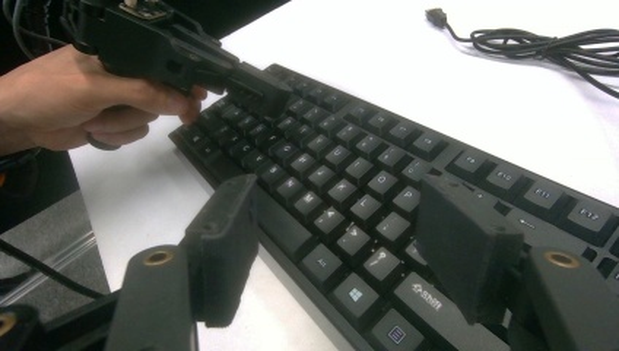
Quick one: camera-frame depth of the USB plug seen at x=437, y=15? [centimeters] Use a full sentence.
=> The USB plug seen at x=437, y=15 lies at roughly 33.1 cm from the camera.
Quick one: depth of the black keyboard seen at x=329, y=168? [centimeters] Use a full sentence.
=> The black keyboard seen at x=329, y=168 lies at roughly 20.1 cm from the camera.
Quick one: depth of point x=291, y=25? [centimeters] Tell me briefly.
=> Point x=291, y=25 lies at roughly 42.9 cm from the camera.
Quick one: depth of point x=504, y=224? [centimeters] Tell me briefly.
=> Point x=504, y=224 lies at roughly 7.0 cm from the camera.
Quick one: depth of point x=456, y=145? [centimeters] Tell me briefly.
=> Point x=456, y=145 lies at roughly 19.1 cm from the camera.
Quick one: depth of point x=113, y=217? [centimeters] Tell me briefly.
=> Point x=113, y=217 lies at roughly 25.3 cm from the camera.
